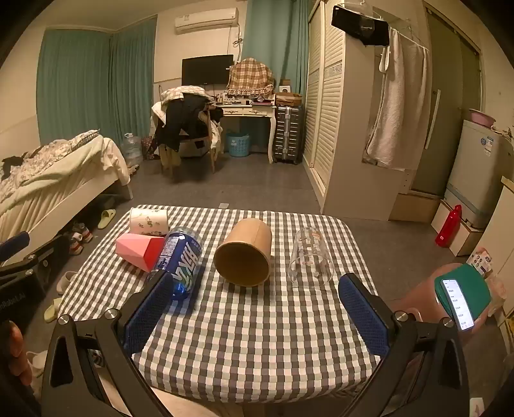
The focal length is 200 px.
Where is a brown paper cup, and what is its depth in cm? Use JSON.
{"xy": [245, 256], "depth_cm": 34.6}
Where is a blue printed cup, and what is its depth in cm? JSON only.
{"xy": [180, 261], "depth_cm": 26.8}
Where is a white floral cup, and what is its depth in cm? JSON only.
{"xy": [149, 220], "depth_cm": 36.1}
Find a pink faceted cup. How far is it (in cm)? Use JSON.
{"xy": [140, 250], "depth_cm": 28.1}
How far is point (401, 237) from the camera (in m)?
1.24
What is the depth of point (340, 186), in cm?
127.9
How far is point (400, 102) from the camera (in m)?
0.83
